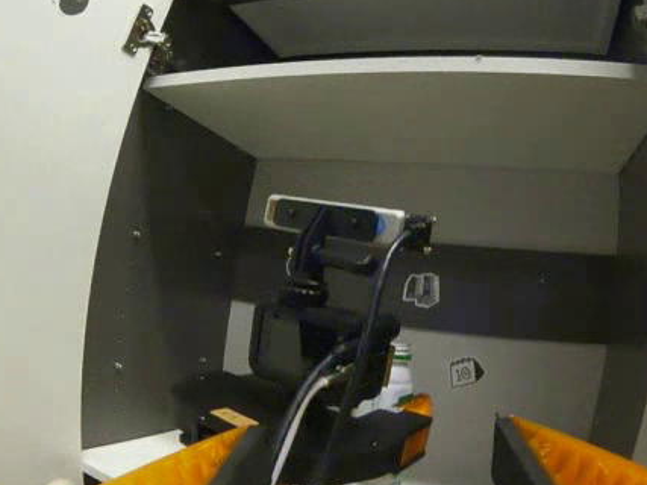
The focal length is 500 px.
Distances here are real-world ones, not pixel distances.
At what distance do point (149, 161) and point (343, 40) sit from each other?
1.089 ft

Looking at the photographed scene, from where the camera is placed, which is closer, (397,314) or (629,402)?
(629,402)

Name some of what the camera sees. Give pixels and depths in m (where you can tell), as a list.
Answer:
- bottle (399, 381)
- shelf (429, 108): 0.415 m

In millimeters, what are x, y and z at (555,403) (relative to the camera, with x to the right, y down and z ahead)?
(248, 206, 465)

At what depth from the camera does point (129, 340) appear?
0.477 meters

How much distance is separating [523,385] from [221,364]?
0.388 m

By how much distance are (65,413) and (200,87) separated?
37.9cm

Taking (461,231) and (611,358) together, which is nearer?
(611,358)

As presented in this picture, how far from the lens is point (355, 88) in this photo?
40.0cm

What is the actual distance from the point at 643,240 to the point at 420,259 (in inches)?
9.97

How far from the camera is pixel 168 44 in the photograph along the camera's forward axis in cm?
45.5

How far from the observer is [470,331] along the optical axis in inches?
20.18

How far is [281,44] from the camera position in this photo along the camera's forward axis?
0.644 m

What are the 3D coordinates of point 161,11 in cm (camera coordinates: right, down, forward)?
(-17.8, -27.0, 43.9)

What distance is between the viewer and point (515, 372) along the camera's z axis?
48.7 cm

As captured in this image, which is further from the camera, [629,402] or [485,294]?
[485,294]

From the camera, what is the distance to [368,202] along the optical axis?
1.902 feet

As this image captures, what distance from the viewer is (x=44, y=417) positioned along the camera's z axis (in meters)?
0.368
